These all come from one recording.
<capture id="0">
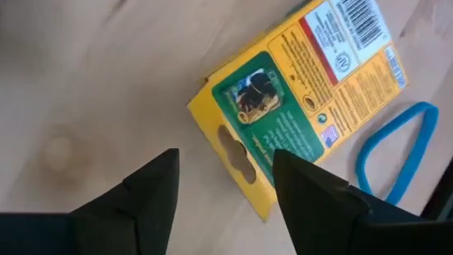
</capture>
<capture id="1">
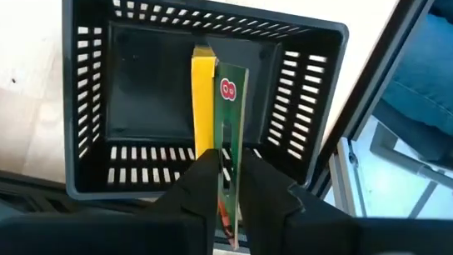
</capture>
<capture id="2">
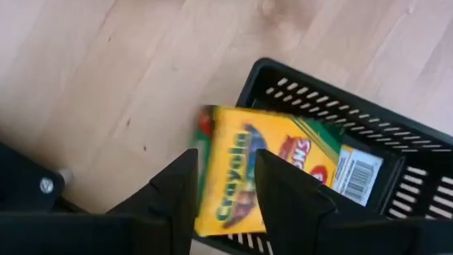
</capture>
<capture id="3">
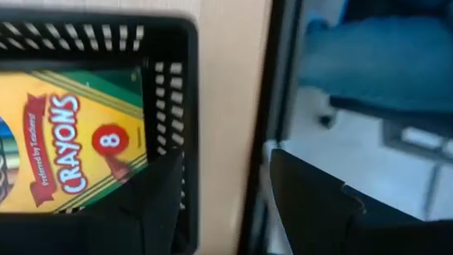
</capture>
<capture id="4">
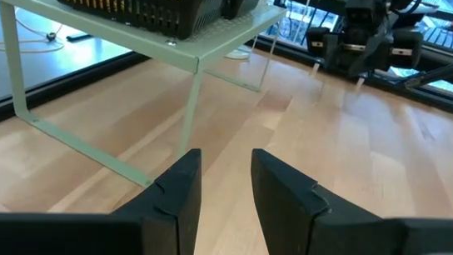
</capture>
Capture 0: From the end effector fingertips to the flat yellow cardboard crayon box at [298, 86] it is 5.3cm.
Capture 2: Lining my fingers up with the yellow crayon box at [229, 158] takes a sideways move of 0.7cm right.
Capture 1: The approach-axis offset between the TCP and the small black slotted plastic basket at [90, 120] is 5.4cm.
